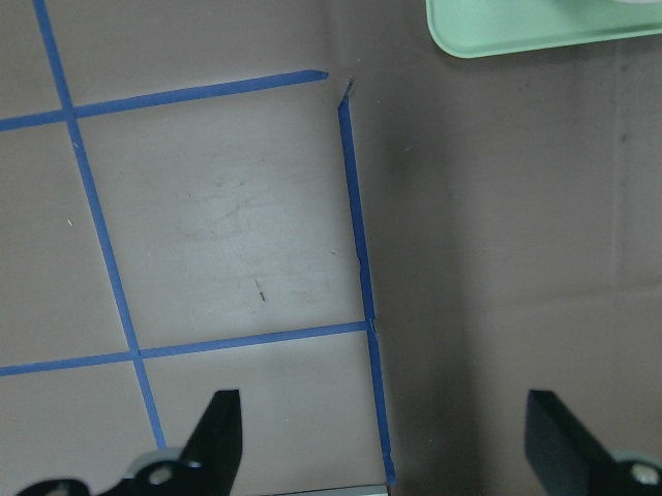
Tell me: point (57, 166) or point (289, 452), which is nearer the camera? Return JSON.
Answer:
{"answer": "point (57, 166)"}
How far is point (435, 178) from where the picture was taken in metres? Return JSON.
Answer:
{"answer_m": 0.442}
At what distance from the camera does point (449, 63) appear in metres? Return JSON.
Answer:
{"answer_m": 0.415}
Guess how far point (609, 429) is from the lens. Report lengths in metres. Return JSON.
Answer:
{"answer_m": 0.517}
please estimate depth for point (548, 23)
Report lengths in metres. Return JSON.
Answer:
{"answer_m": 0.404}
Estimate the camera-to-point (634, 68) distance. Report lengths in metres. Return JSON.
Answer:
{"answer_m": 0.417}
